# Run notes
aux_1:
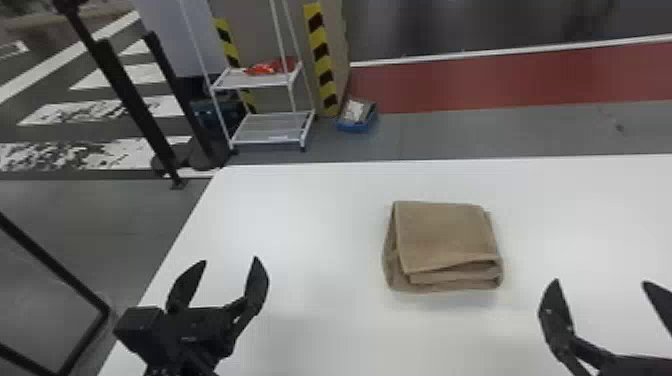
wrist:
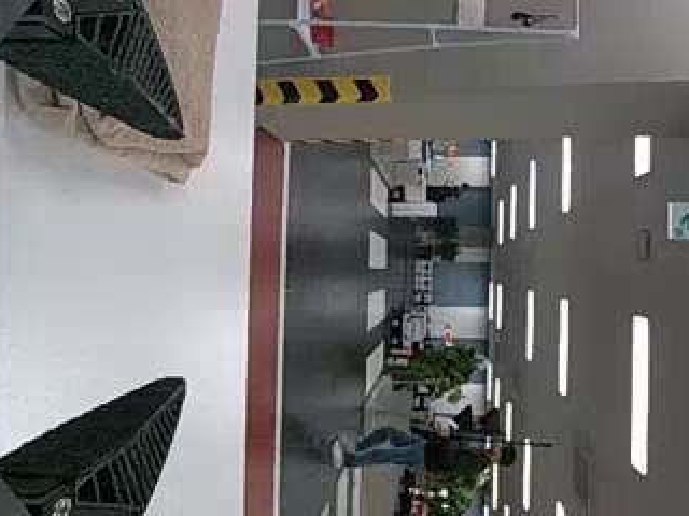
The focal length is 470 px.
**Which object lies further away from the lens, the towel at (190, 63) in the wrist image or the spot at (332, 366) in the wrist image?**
spot at (332, 366) in the wrist image

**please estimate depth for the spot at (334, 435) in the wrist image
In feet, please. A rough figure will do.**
16

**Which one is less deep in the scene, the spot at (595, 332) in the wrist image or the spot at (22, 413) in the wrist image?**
spot at (22, 413) in the wrist image

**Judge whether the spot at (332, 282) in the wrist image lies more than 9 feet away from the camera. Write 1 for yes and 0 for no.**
1

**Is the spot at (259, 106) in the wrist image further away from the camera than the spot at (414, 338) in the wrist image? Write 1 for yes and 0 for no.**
0

